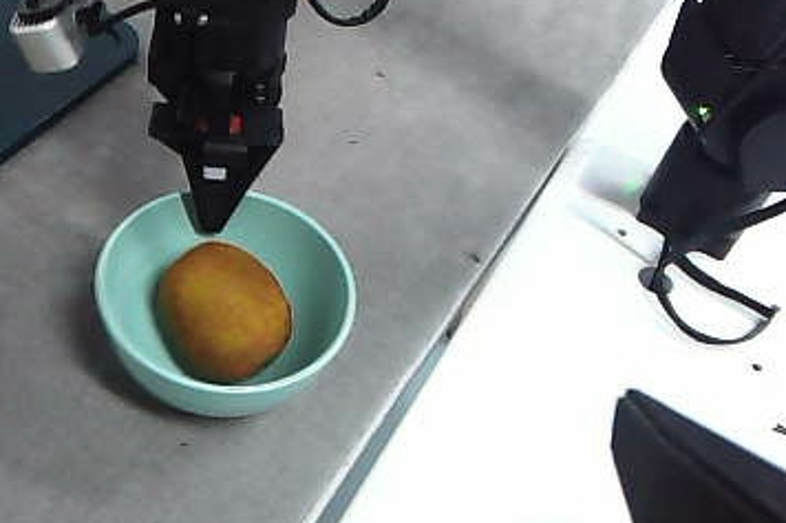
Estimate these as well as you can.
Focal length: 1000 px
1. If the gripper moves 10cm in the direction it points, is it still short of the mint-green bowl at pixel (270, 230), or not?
yes
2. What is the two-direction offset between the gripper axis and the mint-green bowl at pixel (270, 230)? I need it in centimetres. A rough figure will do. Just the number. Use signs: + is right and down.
(+1, +13)
